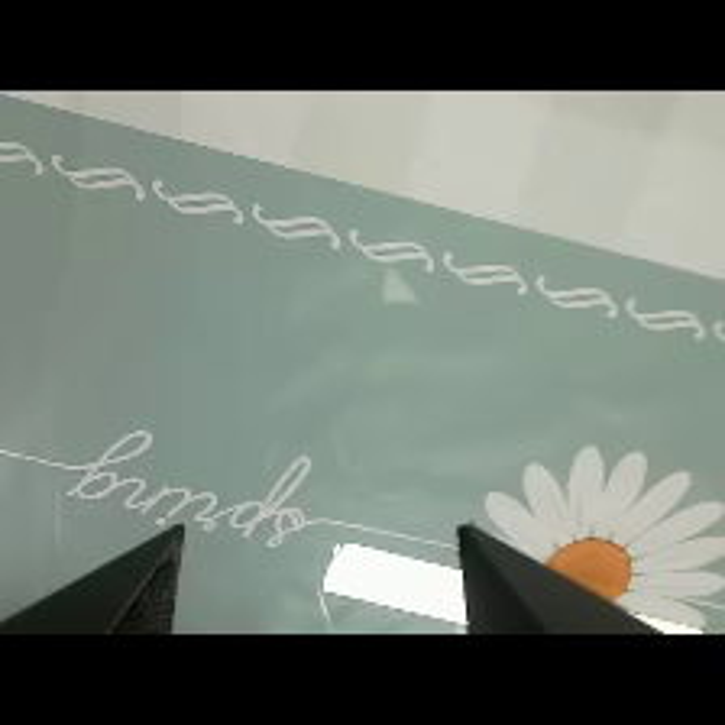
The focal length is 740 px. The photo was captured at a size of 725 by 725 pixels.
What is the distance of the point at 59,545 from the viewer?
12.87 inches

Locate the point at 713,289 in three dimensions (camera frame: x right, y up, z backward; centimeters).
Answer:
(15.3, 4.3, -28.6)

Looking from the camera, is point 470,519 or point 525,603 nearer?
point 525,603

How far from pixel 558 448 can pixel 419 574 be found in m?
0.084

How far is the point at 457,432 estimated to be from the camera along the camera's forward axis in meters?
0.309

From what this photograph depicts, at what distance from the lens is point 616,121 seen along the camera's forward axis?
26.1 centimetres

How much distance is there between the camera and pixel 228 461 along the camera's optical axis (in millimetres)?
313

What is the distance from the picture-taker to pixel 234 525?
0.325m

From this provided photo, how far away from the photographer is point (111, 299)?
0.290m

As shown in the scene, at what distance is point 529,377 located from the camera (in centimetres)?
30.1

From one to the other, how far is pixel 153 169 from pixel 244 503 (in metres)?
0.141

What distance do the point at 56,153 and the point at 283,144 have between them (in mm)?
83

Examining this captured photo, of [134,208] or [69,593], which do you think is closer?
[69,593]

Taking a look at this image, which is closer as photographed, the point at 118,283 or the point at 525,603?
the point at 525,603

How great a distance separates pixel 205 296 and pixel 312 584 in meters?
0.138

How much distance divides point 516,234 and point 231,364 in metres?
0.121

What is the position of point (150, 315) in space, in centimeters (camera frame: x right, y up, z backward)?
(-6.5, 3.4, -29.2)

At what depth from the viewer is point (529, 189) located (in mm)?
271

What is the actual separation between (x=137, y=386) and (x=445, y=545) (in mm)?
150

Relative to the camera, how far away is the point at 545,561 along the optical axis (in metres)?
0.331

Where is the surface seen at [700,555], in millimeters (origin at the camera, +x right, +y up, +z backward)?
(172, -68, -332)
